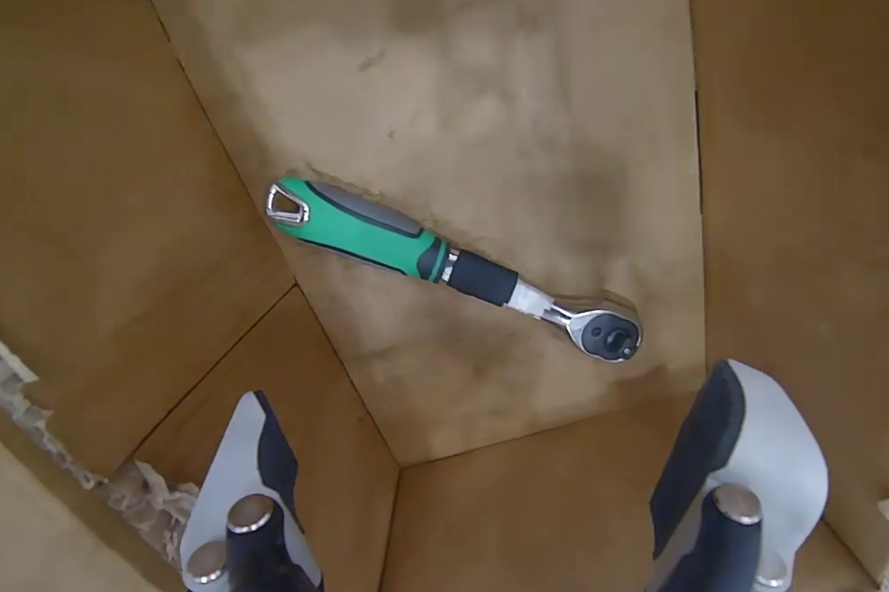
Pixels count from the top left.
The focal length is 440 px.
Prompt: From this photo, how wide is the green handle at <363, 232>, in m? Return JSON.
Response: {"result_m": 0.028}

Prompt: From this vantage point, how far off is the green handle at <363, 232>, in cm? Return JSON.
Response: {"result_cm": 20.5}

